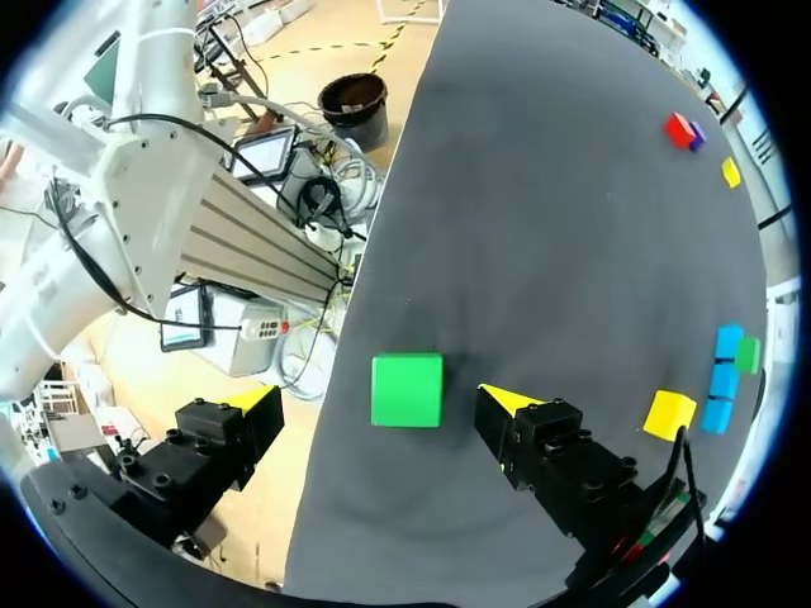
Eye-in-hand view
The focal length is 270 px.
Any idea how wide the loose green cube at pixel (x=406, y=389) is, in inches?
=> Around 1.1 inches.
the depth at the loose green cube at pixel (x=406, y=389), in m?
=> Around 0.103 metres.
